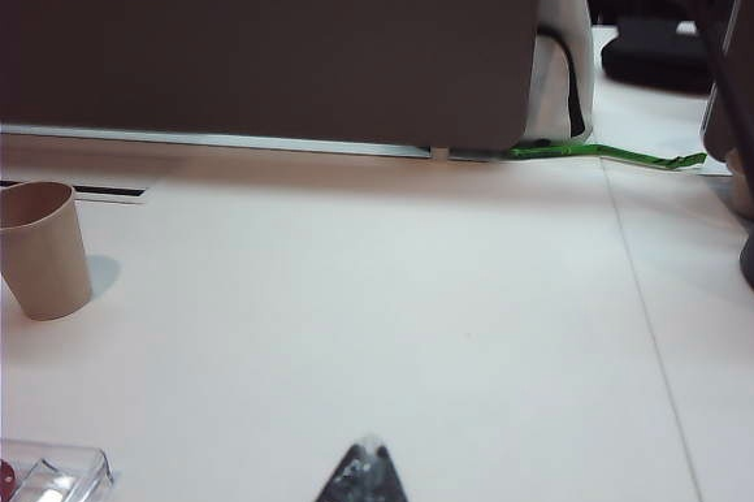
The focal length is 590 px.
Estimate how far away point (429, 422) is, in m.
0.399
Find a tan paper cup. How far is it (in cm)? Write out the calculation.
Position in the image: (42, 245)
Opposite edges: (29, 183), (53, 318)
Span in pixels = √((53 - 29)² + (318 - 183)²) = 137 px
Real span ≈ 11.3 cm
Distance = focal length × real span / span in pixels = 590 × 11.3 / 137 = 48.7 cm
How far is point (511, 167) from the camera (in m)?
0.734
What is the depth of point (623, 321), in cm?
48.8
